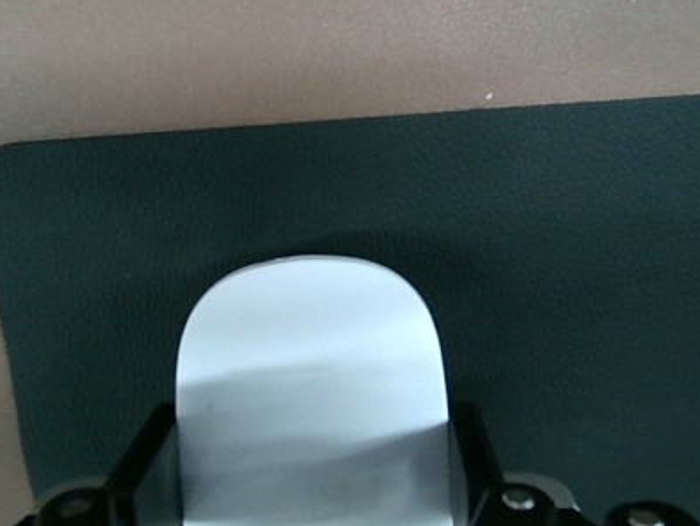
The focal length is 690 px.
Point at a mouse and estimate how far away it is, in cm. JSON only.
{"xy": [309, 426], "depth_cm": 15.0}
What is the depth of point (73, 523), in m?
0.108
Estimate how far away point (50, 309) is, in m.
0.168
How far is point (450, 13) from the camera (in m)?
0.158
